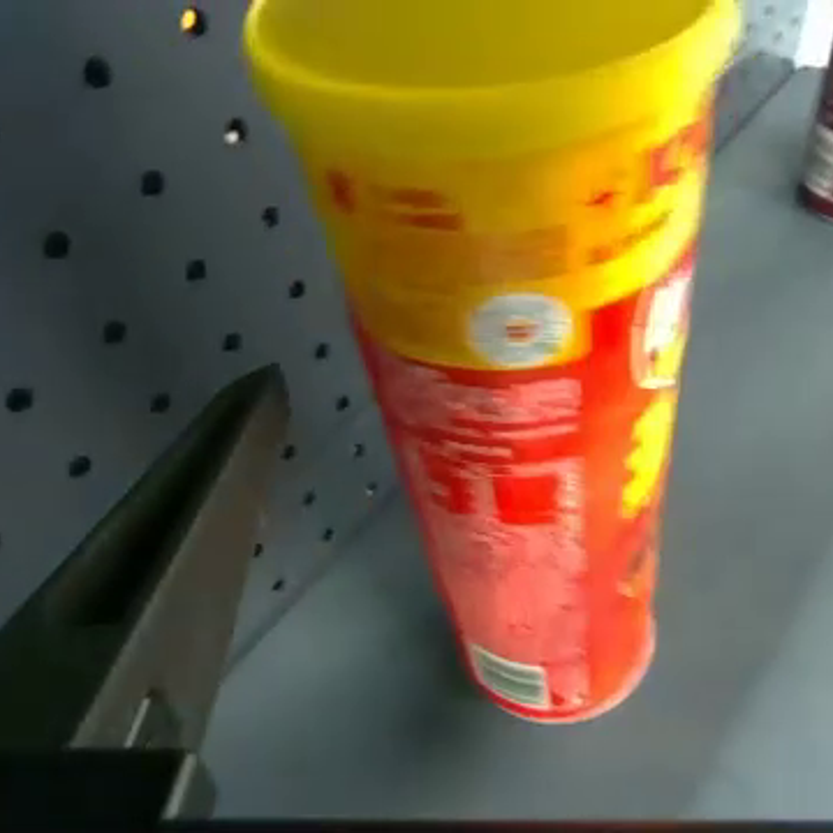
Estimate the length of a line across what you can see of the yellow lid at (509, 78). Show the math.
True span ≈ 6.0 cm
Endpoints: (257, 78), (713, 78)
Span in the image = 713 - 257 = 456 px
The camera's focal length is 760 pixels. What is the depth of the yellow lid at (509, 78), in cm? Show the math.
Distance from the camera = focal length × true span / span in the image = 760 × 6.0 / 456 = 10.0 cm
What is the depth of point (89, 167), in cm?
16.0
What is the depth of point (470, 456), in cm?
14.1
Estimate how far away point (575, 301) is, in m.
0.11
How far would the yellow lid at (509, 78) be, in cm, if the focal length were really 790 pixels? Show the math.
Distance from the camera = focal length × true span / span in the image = 790 × 6.0 / 456 = 10.4 cm
